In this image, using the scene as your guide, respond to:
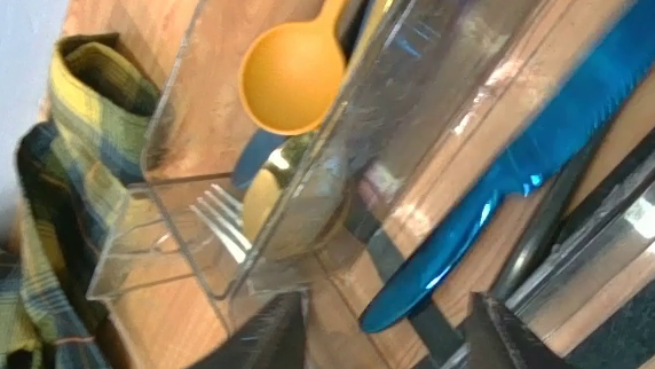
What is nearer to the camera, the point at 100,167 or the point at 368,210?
the point at 368,210

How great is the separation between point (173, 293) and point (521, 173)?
0.255 metres

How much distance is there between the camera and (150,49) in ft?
1.394

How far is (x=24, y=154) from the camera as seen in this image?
1.650ft

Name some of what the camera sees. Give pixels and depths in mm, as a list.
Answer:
- blue knife (592, 79): 224 mm
- gold spoon (297, 76): 293 mm

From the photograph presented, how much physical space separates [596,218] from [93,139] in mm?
331

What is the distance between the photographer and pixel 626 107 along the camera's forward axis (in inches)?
8.54

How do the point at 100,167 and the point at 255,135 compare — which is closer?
the point at 255,135

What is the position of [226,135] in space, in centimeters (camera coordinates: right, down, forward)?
(-4.9, -2.4, 37.5)

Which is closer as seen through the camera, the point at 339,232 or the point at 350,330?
the point at 339,232

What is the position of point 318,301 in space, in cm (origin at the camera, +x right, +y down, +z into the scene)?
(-0.3, 5.2, 32.4)

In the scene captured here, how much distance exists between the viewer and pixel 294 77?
11.54 inches

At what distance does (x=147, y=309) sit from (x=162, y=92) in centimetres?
14.0

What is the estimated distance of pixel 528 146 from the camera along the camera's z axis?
0.244 m

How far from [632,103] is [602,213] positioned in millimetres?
67

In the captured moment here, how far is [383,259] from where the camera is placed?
0.303 meters

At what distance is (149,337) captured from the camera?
0.468m

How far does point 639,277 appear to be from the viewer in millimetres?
218
